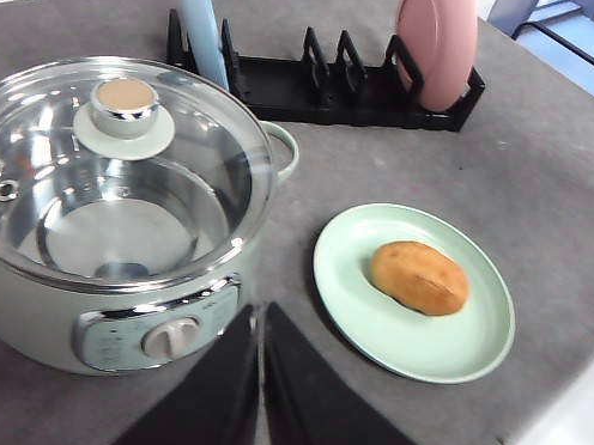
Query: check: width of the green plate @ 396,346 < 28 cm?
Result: yes
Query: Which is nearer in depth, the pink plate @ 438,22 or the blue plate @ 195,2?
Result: the blue plate
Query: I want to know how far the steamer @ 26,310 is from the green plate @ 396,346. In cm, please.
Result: 32.3 cm
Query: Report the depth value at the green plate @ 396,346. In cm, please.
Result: 50.9 cm
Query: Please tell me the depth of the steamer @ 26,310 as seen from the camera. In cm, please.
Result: 36.0 cm
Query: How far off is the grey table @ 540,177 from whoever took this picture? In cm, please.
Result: 73.7 cm
